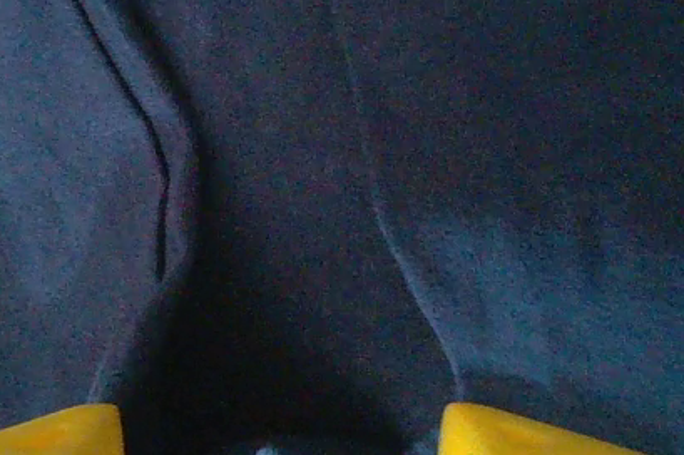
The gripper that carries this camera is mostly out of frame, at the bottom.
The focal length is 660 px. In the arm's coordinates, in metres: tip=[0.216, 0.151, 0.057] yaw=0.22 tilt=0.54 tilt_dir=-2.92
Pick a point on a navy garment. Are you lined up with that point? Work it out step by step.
Navy garment: at (275, 122)
Where the gripper would land: (393, 291)
Offset right in the image ≈ -0.026 m
Offset up in the image ≈ 0.029 m
Image right, in the arm's axes = (cos(yaw), sin(yaw)) = (cos(0.22), sin(0.22)) = (0.976, 0.218)
Image up, in the arm's axes = (-sin(yaw), cos(yaw)) = (-0.218, 0.976)
Move = offset right × image right + offset up × image up = -0.026 × (0.976, 0.218) + 0.029 × (-0.218, 0.976) = (-0.032, 0.023) m
Target = tip + move = (0.216, 0.151) + (-0.032, 0.023) = (0.184, 0.174) m
Length of the move = √((-0.032)² + 0.023²) = 0.039 m
Lined up (within 0.02 m)? 0.039 ≥ 0.02, so no
